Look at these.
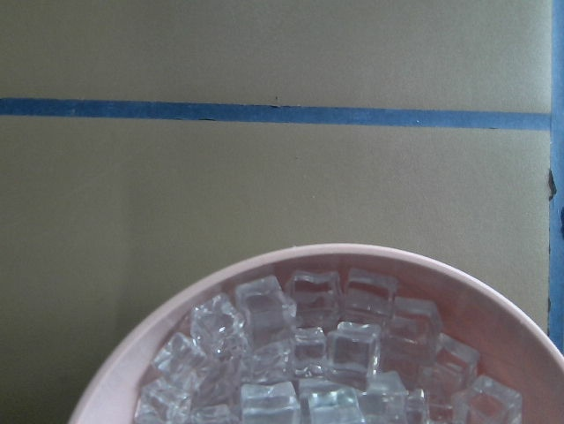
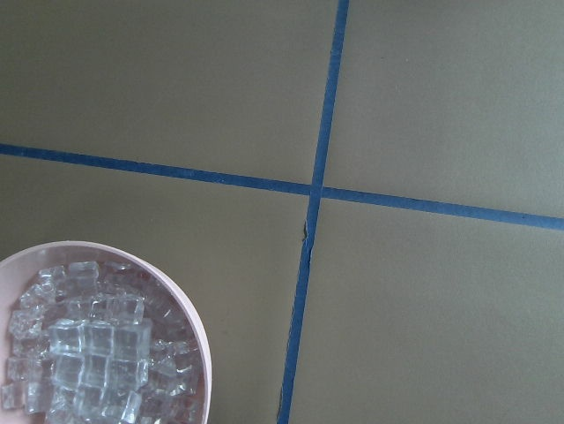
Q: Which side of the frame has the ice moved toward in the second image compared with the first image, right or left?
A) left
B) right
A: A)
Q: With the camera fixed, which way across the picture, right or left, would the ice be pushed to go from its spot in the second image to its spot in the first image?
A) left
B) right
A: B)
